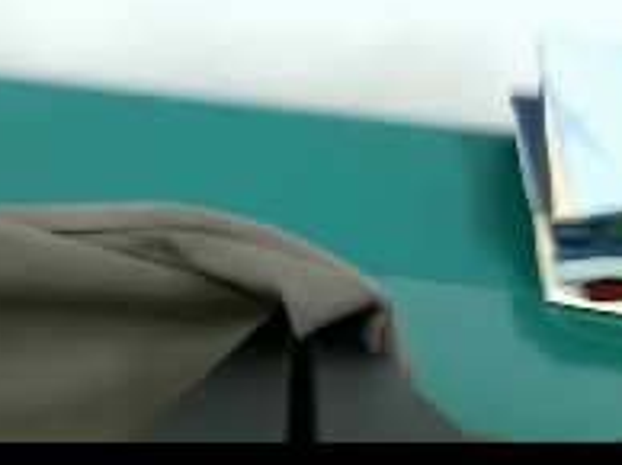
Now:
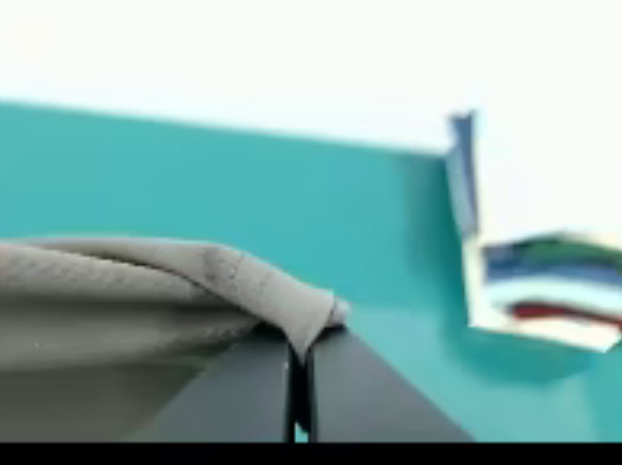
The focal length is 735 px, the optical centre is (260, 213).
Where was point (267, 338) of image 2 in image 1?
on the gripper
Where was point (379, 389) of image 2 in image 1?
on the gripper
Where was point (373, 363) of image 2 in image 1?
on the gripper
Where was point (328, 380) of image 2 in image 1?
on the gripper
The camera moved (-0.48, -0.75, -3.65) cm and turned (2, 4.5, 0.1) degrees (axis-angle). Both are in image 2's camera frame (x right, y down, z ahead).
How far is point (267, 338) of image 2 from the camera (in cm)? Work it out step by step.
Match in image 1: it moves with the camera, so can't triangulate
Depth ≈ 14.5 cm
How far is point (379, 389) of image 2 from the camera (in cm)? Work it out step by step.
Match in image 1: it moves with the camera, so can't triangulate
Depth ≈ 12.0 cm
